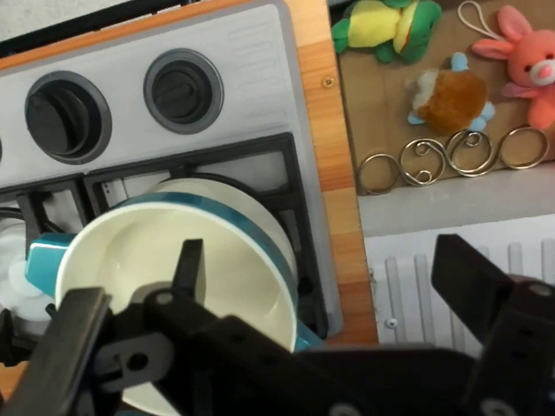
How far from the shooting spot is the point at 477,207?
302 millimetres

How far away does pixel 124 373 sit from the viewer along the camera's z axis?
0.110m

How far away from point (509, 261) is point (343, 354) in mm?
229

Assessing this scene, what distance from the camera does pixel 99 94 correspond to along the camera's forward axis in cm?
25.8

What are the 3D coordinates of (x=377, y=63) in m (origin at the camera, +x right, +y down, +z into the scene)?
(0.077, -0.112, 0.334)

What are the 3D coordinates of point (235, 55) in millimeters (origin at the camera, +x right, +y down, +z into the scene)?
(-25, -88, 245)

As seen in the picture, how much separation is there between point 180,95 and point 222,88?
2.5 centimetres

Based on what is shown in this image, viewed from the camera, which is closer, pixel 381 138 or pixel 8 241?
pixel 8 241

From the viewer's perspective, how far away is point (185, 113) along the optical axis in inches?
9.63

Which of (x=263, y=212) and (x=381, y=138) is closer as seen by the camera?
(x=263, y=212)

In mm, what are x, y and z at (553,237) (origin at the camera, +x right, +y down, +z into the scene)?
(170, 18, 273)

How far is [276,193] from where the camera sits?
0.263m

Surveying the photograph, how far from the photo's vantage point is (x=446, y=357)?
9.6 cm

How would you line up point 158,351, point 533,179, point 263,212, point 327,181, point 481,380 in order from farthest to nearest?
point 533,179 → point 327,181 → point 263,212 → point 158,351 → point 481,380

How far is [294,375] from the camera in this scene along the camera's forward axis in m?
0.077

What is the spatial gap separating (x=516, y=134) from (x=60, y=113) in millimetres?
335

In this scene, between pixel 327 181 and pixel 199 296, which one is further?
pixel 327 181

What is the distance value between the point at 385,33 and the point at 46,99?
0.227 m

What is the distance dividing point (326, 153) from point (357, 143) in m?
0.101

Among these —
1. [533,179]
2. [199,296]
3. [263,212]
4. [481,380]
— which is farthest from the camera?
[533,179]

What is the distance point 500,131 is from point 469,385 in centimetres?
32.1

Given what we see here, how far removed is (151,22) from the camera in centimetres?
24.9

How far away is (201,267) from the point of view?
141 mm
